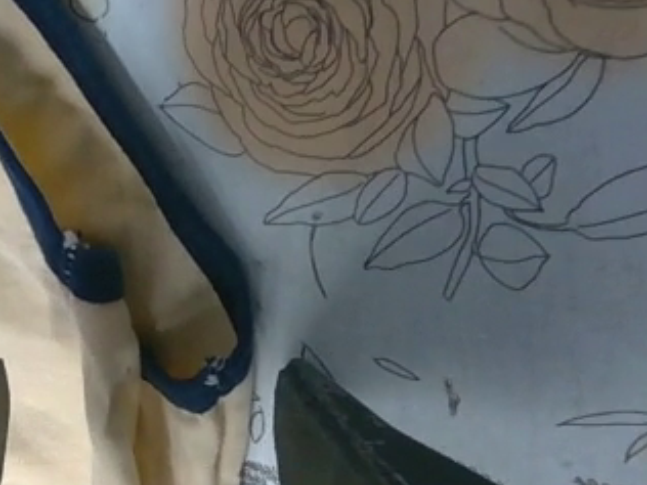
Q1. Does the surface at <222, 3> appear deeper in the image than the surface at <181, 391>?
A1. No

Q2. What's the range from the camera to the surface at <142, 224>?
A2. 14.6cm

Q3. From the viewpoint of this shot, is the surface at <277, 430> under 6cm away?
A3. No

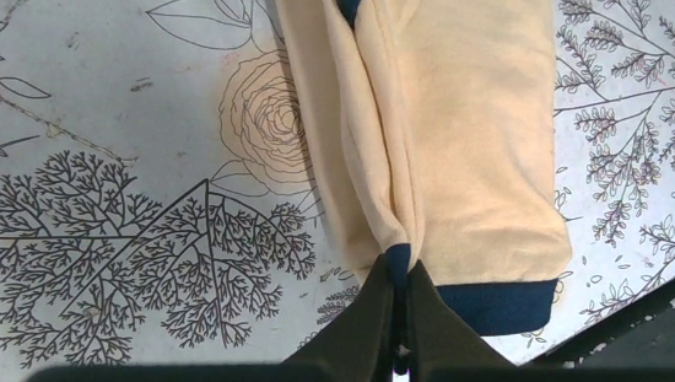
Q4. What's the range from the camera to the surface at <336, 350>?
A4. 8.6cm

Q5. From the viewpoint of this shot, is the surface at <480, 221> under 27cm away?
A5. Yes

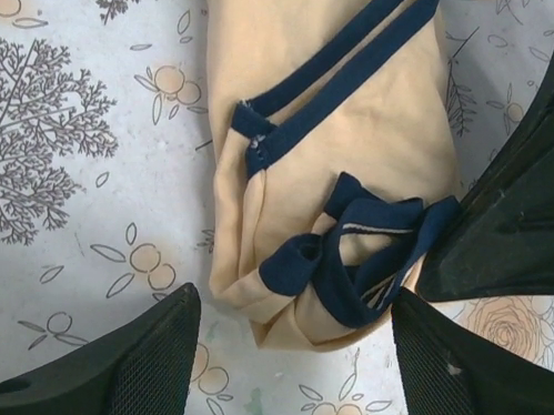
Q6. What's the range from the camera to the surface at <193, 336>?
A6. 14.2cm

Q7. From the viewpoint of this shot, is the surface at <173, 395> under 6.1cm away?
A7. No

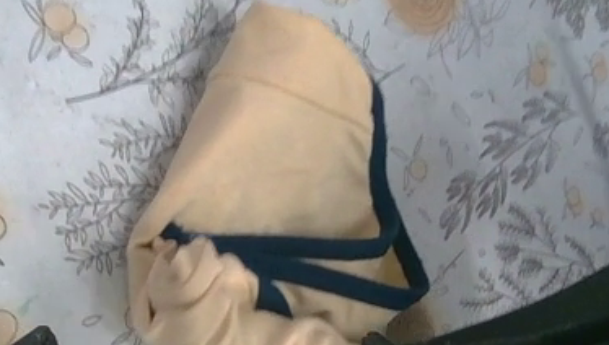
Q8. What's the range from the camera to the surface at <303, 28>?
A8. 22.9cm

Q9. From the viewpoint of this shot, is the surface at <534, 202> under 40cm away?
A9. Yes

